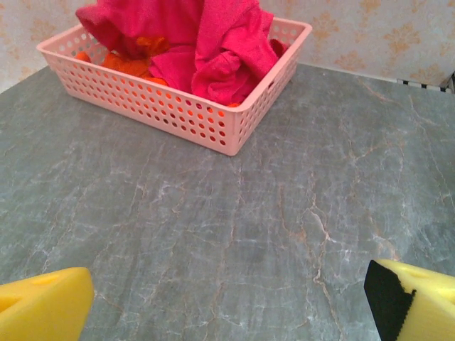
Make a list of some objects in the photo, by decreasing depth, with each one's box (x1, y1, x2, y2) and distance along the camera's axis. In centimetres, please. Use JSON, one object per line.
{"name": "pink plastic basket", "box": [37, 18, 312, 156], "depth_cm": 44.2}
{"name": "orange cloth", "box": [101, 37, 169, 85], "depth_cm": 42.6}
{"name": "pink towel", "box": [76, 0, 278, 105], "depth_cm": 35.0}

